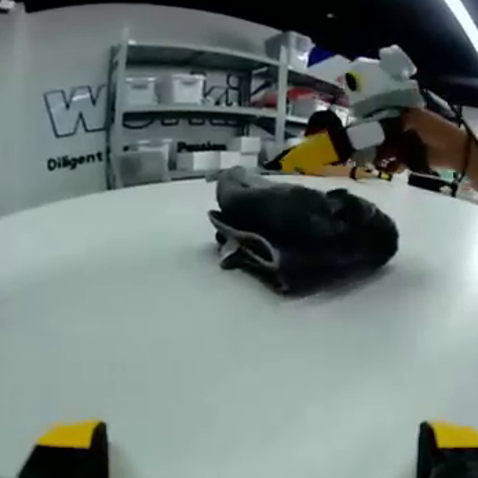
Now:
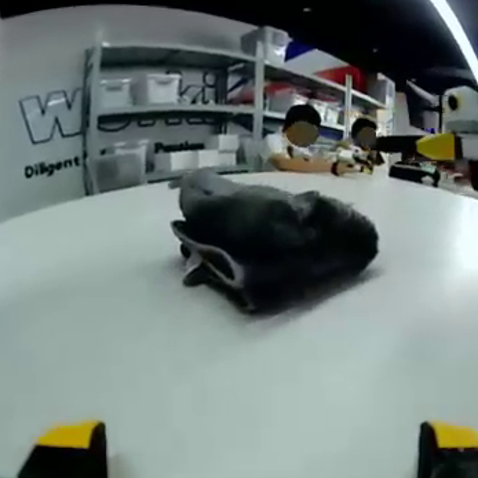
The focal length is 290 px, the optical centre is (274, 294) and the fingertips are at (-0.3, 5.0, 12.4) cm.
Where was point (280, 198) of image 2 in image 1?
[315, 192]
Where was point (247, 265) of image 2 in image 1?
[283, 250]
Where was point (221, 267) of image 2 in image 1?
[259, 252]
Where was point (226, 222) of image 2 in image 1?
[267, 211]
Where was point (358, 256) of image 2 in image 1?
[380, 253]
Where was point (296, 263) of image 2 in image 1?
[326, 253]
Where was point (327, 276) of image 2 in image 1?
[351, 268]
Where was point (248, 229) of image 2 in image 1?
[287, 218]
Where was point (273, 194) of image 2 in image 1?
[307, 190]
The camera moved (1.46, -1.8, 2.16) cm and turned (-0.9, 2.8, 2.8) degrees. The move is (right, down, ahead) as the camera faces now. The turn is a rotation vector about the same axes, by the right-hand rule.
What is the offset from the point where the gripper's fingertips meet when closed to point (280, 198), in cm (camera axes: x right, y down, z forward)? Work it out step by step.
In image 1: (315, 192)
Lens distortion: too large to triangulate
Estimated depth ≈ 21.4 cm
Right of the camera ≈ 0.5 cm
Down from the camera ≈ -7.3 cm
Offset = (right, down, depth) − fingertips = (0.5, -7.3, 21.4) − (-0.3, 5.0, 12.4) = (0.8, -12.3, 9.0) cm
Is that point where the fingertips would close? no
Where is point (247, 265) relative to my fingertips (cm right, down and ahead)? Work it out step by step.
In image 1: (283, 250)
Lens distortion: small
Without the rotation = (283, 250) rotated by (0.9, -2.8, -2.8) degrees = (267, 245)
Disparity in x = 267 − 247 = 20 px
Pixels from centre = 267 − 274 = -7 px
Depth = (focal length × move right − pixels from centre × move ahead) ÷ disparity = (290 × 1.46 − (-7) × 2.16) ÷ 20 = (423.4 − (-15.12)) ÷ 20 = 438.52 ÷ 20 = 21.9 cm
Right of the camera = (x − centre x) × depth ÷ focal length = (247 − 274) × 21.9 ÷ 290 = -2.0 cm
Down from the camera = (y − centre y) × depth ÷ focal length = (265 − 294) × 21.9 ÷ 290 = -2.2 cm
Offset = (right, down, depth) − fingertips = (-2.0, -2.2, 21.9) − (-0.3, 5.0, 12.4) = (-1.7, -7.2, 9.5) cm
Is that point where the fingertips would close? no
